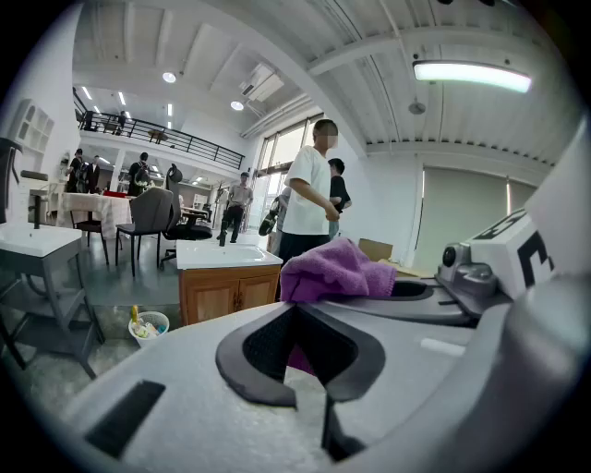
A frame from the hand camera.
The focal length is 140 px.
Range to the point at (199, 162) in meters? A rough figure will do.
4.6 metres
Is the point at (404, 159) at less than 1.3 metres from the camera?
no
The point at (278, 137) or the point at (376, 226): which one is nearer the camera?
the point at (376, 226)
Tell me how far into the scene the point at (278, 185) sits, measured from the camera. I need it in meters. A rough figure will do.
4.7 metres
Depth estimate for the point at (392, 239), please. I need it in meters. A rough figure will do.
2.2 metres
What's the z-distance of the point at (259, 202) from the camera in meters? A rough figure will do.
5.1 metres
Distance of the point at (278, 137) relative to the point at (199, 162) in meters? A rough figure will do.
3.4 metres
